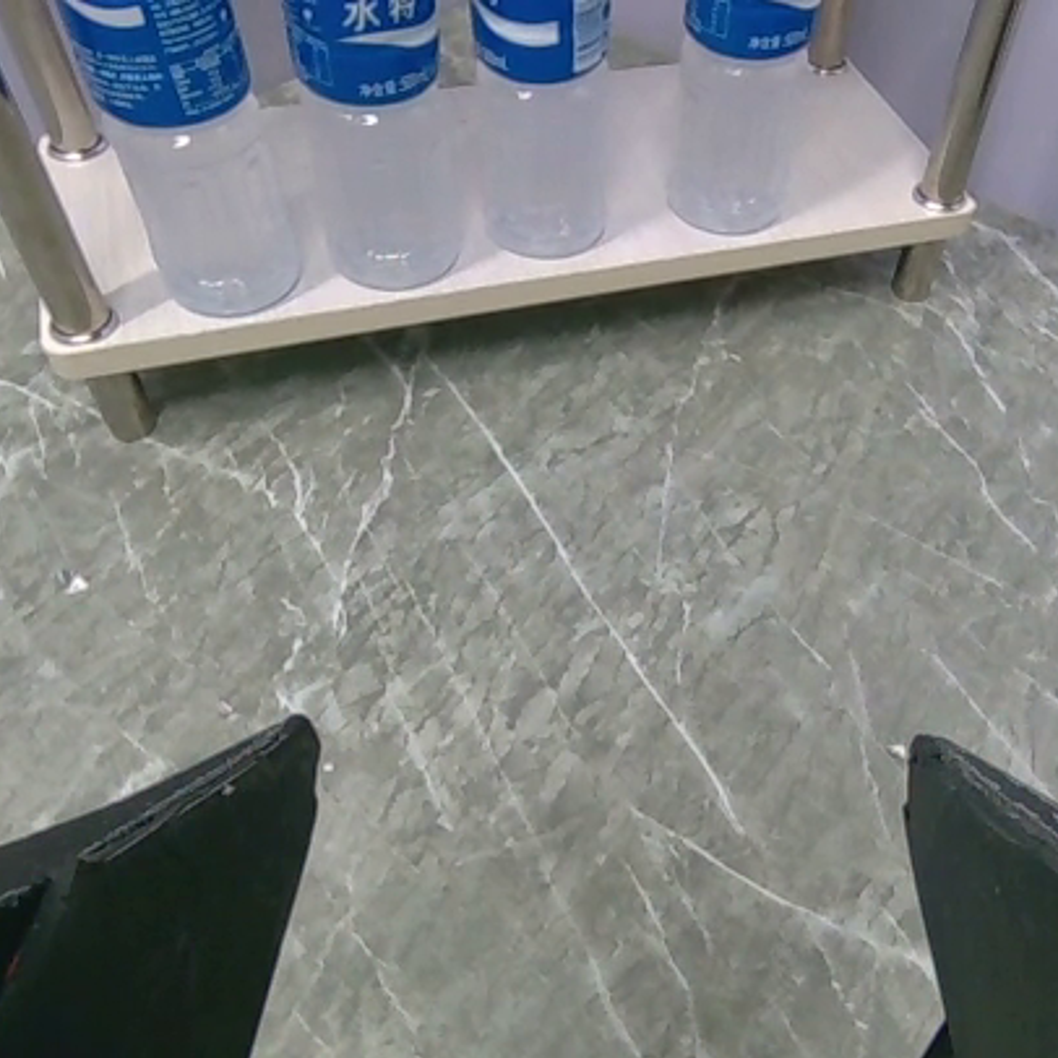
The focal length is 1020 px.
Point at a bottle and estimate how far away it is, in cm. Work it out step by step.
Position in the image: (165, 63)
Endpoints: (124, 167), (260, 122)
Span in the image = √((260 − 124)² + (167 − 122)²) = 143 px
Real span ≈ 6.0 cm
Depth = focal length × real span ÷ span in the image = 1020 × 6.0 ÷ 143 = 42.8 cm
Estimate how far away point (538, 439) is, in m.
0.545
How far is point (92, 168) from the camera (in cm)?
55.3
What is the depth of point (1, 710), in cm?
43.1
